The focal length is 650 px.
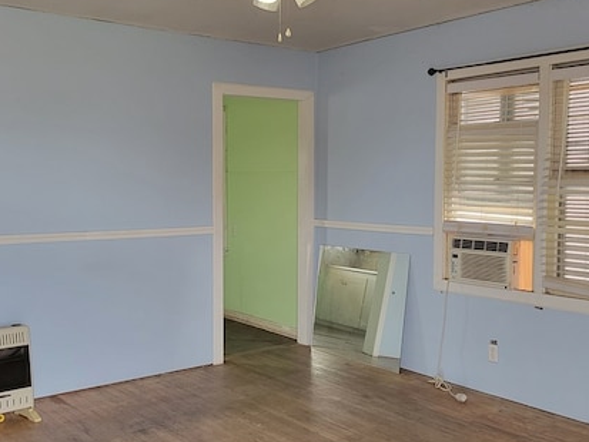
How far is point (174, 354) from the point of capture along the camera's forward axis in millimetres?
4784

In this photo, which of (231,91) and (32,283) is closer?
(32,283)

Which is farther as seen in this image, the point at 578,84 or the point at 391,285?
the point at 391,285

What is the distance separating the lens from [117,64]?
4.41m

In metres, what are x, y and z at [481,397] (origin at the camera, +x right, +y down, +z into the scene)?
(1.21, 1.14, 4.16)

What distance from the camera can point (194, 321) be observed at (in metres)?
4.87

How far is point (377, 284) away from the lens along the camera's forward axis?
4.88 m

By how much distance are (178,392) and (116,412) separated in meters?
0.48

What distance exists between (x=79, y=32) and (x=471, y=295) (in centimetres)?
310

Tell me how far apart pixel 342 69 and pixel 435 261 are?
176 centimetres

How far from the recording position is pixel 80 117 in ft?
14.0

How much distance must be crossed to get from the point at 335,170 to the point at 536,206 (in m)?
1.83

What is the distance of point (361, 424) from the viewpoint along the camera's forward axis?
12.2ft

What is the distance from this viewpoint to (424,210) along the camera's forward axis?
180 inches

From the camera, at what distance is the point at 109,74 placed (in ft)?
14.4

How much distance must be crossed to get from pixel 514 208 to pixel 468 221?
0.35m

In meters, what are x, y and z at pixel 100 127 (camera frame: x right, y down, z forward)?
(-1.30, -0.62, 4.36)

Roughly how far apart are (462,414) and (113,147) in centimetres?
285

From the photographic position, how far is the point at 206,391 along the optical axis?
171 inches

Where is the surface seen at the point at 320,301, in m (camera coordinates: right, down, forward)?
(0.21, 0.67, 5.34)
